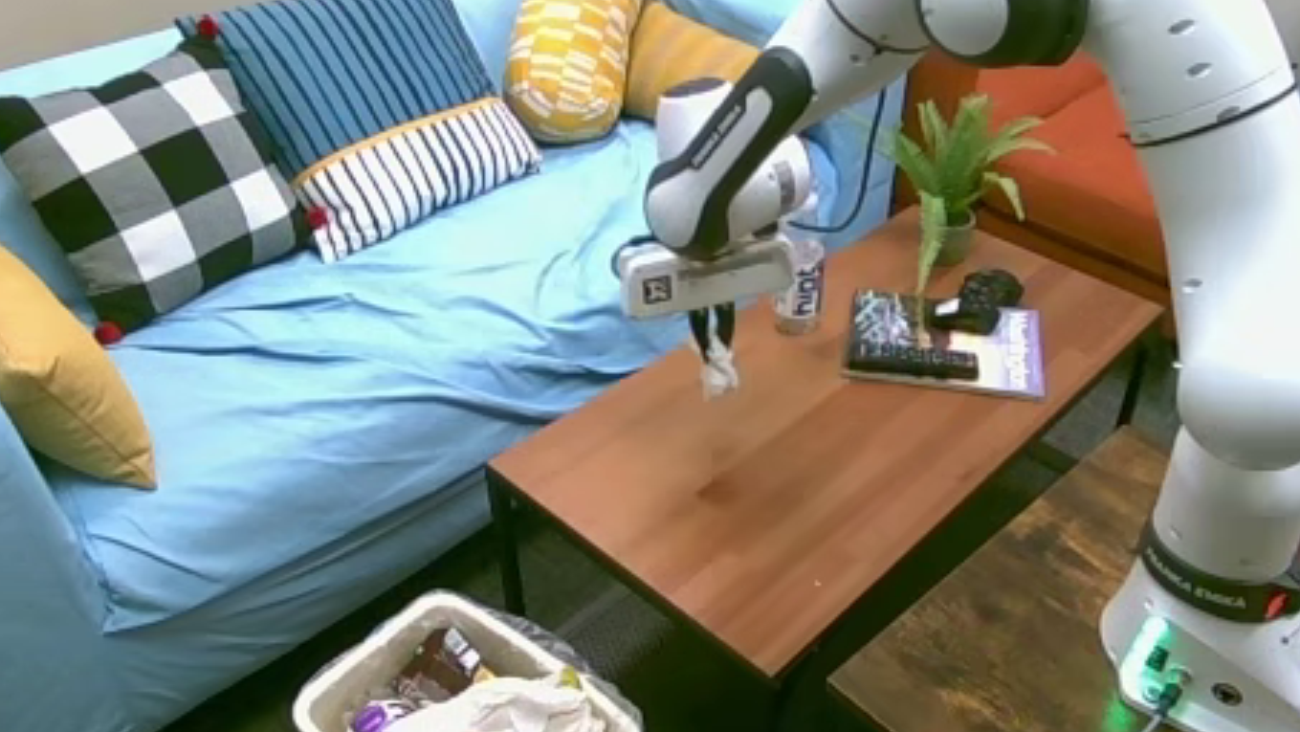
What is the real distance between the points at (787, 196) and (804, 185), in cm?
2.6
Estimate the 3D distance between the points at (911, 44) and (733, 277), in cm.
41.2
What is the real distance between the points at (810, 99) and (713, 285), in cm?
35.7
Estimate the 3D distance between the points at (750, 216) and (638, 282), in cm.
19.9
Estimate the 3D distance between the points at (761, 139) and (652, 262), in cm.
28.8
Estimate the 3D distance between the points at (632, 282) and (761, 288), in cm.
15.1
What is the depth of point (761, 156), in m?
0.99
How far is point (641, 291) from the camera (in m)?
1.25
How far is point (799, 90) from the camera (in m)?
0.95
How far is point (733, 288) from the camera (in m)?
1.28
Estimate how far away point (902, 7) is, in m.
0.89
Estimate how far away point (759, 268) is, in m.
1.27
